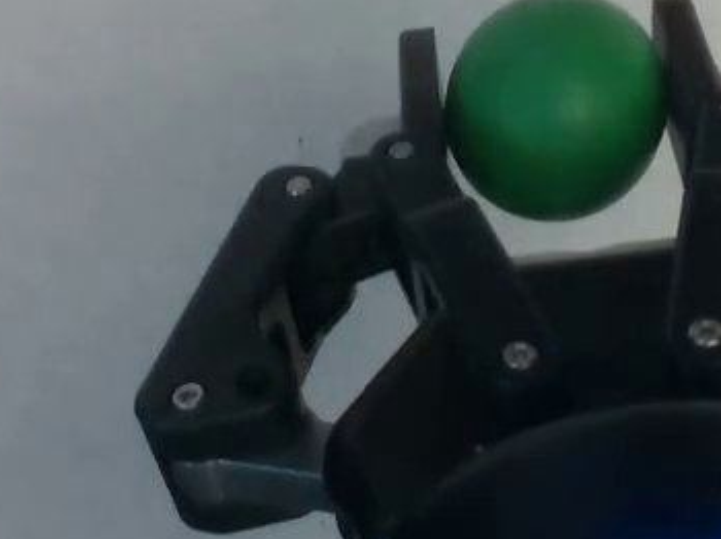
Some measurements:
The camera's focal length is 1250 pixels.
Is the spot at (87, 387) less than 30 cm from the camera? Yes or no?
no

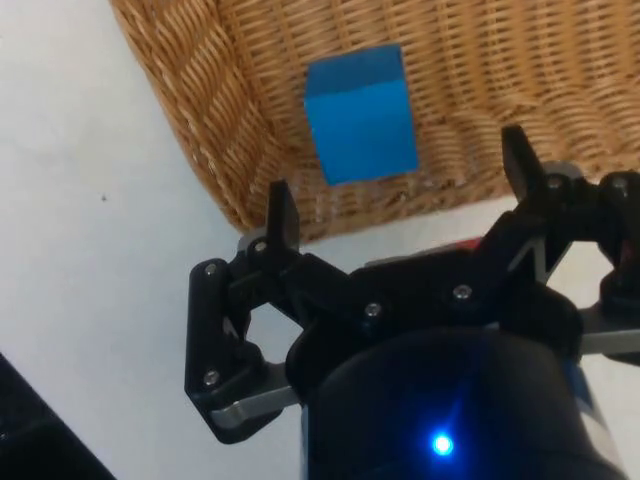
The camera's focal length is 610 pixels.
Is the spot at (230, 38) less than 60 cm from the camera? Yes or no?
yes

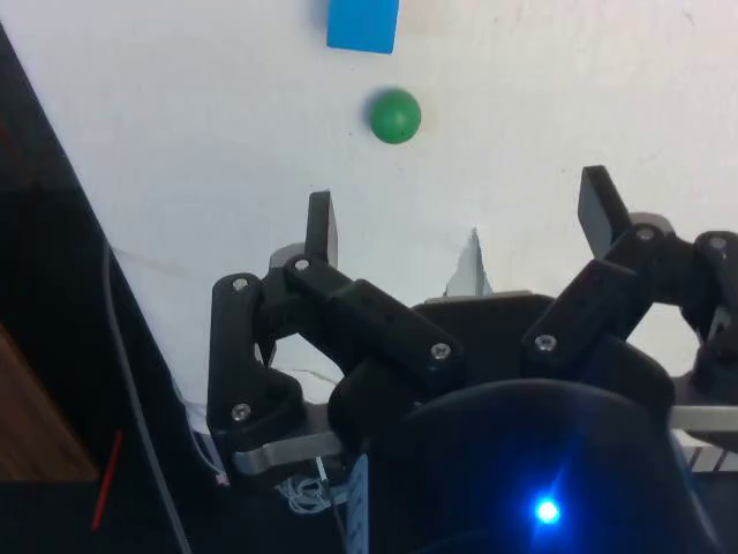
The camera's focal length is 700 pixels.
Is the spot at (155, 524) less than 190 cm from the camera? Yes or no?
yes

